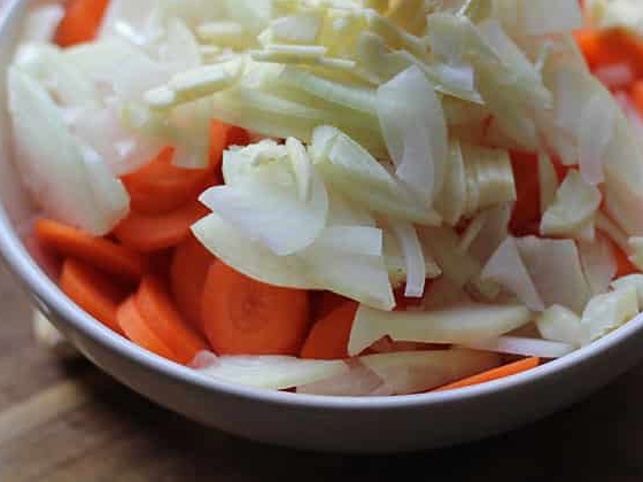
Input: How much does the sliced carrot at 92,250 measure along its longest side? Answer in a sentence.
Output: At its longest, the sliced carrot at 92,250 measures roughly 28mm.
Input: Please tell me how long the sliced onion at 300,265 is. Answer in a sentence.
Output: The real-world length of the sliced onion at 300,265 comes to approximately 44mm.
Input: What depth does the camera see the sliced onion at 300,265 at? Answer in a sentence.
Output: The sliced onion at 300,265 is at a depth of 353mm.
Input: What depth would a depth sensor at the camera report for the sliced carrot at 92,250? Answer in a sentence.
Output: In this image, the depth of the sliced carrot at 92,250 is roughly 378mm.
